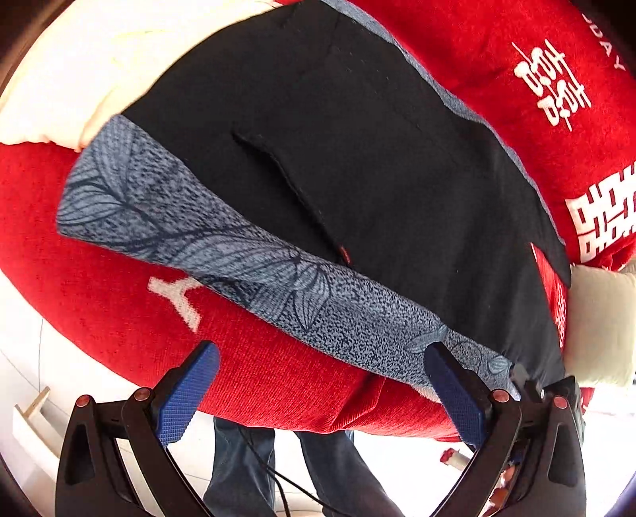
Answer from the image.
how far pixel (360,145) from pixel (373,240)
[inches] Answer in JSON. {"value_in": 3.5}
How long would a straight line from pixel (456,395) to pixel (446,393) be, in inches? Answer in JSON. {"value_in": 0.3}
How much distance lies between pixel (191,81) and pixel (257,160), point to point, in inches? Answer in JSON. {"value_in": 4.1}
